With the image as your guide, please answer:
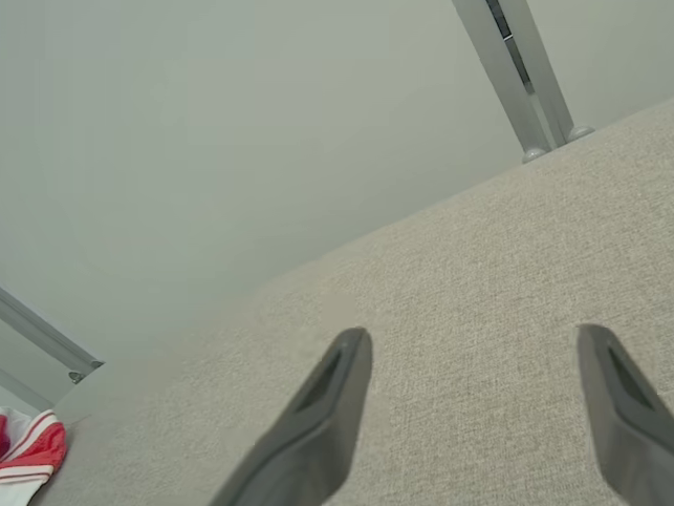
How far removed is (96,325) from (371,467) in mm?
992

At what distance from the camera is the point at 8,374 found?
107.1 centimetres

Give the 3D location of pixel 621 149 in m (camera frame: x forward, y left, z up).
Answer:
(0.336, -0.197, 0.074)

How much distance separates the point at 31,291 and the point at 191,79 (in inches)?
22.38

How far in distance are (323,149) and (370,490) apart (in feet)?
2.017

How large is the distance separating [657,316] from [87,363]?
1.184 m

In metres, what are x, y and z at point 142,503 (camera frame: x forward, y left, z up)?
(0.354, 0.124, -0.162)

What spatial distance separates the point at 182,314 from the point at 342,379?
1.002 m

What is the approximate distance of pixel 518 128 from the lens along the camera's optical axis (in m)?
0.705

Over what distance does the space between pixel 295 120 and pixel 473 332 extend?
56.9cm

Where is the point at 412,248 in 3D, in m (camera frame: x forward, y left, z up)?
(0.401, -0.058, 0.004)

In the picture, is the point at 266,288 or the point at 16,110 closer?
the point at 266,288

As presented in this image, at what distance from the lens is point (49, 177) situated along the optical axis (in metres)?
0.929

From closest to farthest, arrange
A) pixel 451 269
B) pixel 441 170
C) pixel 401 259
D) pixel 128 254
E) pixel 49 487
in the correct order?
pixel 451 269 → pixel 401 259 → pixel 49 487 → pixel 441 170 → pixel 128 254

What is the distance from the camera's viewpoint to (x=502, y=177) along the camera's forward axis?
432 millimetres

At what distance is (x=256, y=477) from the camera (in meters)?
0.073

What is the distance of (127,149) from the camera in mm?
866

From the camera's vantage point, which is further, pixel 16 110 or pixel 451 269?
pixel 16 110

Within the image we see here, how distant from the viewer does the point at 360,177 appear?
2.637ft

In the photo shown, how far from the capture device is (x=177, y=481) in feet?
1.137

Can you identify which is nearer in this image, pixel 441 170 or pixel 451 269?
pixel 451 269

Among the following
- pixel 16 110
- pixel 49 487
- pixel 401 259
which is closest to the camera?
pixel 401 259

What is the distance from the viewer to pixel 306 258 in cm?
91.1
